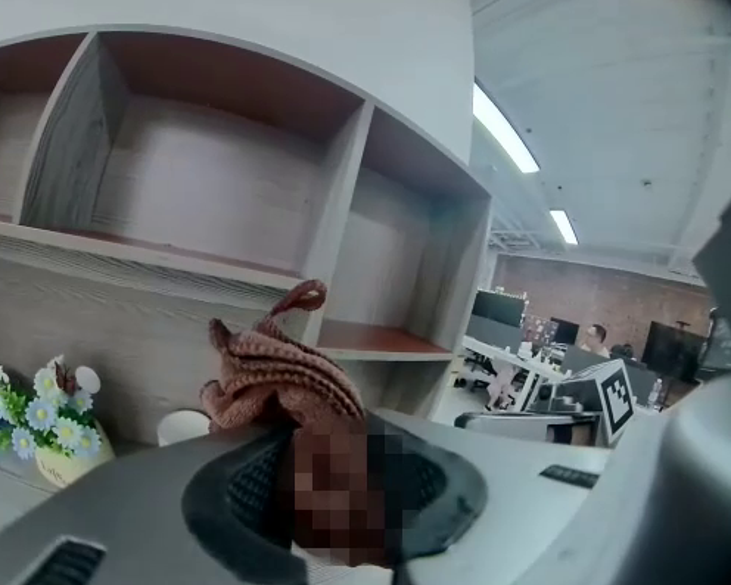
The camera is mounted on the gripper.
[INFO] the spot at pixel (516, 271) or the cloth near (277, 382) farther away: spot at pixel (516, 271)
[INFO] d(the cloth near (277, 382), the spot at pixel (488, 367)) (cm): 341.3
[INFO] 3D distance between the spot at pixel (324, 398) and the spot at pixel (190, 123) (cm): 37.4
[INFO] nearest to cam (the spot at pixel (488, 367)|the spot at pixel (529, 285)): spot at pixel (488, 367)
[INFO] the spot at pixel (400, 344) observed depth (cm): 32.9
